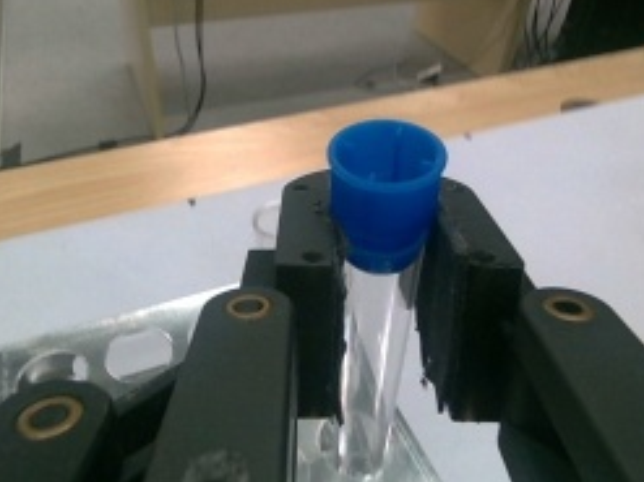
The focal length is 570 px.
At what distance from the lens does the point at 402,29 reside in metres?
2.302

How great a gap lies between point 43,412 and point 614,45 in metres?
1.625

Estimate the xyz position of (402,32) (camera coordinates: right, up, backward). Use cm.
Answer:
(33.1, 85.6, -228.6)

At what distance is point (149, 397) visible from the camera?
71 millimetres

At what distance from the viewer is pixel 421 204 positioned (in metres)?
0.091

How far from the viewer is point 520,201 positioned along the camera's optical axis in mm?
349

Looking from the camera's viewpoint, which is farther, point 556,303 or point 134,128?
point 134,128

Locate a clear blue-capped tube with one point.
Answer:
(387,241)

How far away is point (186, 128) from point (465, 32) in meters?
1.069

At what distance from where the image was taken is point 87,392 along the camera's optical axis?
0.208 ft

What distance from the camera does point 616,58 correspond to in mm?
569

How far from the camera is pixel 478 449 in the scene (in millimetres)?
226

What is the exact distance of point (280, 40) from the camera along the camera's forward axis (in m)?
2.180

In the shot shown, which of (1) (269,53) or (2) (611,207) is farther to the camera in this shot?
(1) (269,53)

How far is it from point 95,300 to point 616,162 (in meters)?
0.340

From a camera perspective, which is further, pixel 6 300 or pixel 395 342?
pixel 6 300

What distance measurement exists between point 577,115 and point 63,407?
0.447m

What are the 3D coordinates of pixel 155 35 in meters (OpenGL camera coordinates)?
(-0.448, 0.553, -1.487)
